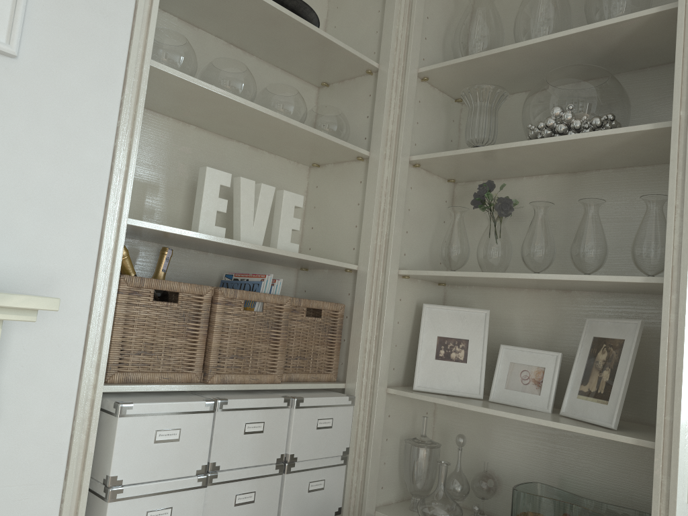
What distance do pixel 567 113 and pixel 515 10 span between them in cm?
76

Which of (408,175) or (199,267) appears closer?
(199,267)

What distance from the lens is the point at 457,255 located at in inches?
82.5

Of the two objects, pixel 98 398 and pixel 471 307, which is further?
pixel 471 307

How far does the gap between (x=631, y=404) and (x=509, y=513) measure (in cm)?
56

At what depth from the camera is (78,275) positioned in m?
1.33

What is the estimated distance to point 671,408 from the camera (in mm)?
1408

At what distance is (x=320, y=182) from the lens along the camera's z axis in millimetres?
2304

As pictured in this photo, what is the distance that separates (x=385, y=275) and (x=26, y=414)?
3.86ft

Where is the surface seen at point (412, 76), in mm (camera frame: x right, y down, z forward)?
(246, -650, 2130)

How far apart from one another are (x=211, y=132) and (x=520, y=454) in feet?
4.98

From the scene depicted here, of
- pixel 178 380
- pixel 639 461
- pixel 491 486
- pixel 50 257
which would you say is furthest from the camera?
pixel 491 486

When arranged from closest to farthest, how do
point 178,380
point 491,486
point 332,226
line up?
point 178,380 < point 491,486 < point 332,226

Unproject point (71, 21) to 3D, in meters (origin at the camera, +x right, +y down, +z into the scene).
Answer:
(-0.60, -0.52, 1.32)

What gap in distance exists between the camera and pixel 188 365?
164 cm

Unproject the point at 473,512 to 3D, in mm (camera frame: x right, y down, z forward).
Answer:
(454, 895, 2092)

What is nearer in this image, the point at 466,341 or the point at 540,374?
the point at 540,374

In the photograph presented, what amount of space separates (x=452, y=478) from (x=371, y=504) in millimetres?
293

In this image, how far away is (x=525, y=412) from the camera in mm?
1779

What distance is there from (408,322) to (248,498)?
83 cm

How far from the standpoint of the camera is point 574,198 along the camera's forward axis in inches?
80.0

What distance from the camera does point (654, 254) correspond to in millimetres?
1647

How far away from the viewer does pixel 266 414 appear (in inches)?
67.0
